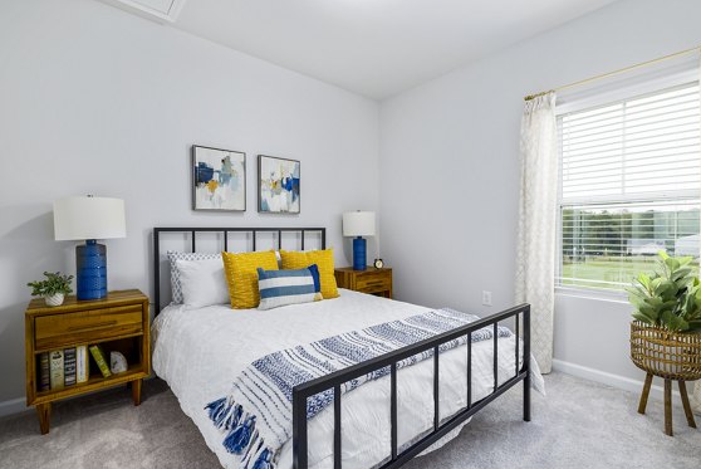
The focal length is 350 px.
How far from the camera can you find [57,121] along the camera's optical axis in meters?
2.37

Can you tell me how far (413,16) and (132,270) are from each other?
2.86 meters

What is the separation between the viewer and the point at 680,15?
2176mm

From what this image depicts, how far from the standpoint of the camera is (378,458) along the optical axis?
1308mm

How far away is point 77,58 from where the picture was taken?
2.42m

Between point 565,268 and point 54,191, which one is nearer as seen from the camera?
point 54,191

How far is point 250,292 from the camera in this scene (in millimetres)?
2589

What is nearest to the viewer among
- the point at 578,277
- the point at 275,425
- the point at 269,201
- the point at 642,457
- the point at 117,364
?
the point at 275,425

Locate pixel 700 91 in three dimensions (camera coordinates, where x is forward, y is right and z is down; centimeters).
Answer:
(209, 214, -88)

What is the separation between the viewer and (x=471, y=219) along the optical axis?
11.1 feet

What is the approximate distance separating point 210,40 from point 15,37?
126cm

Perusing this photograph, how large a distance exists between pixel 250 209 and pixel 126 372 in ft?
5.16

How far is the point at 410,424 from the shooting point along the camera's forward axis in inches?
56.9

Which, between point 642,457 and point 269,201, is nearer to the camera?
point 642,457

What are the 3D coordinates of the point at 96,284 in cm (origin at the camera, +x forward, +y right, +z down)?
(223, -160, 31)

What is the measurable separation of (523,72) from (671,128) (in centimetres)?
117

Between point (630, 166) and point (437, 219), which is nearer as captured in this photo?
point (630, 166)

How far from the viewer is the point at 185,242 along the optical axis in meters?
2.91

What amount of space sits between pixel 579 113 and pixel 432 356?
2376 millimetres

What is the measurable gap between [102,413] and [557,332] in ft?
11.0

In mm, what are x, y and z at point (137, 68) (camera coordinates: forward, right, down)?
(2651, -1604, -1252)

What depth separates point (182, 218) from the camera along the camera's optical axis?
2.89 metres

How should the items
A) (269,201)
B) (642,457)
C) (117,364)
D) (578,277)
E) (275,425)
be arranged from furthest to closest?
(269,201) → (578,277) → (117,364) → (642,457) → (275,425)
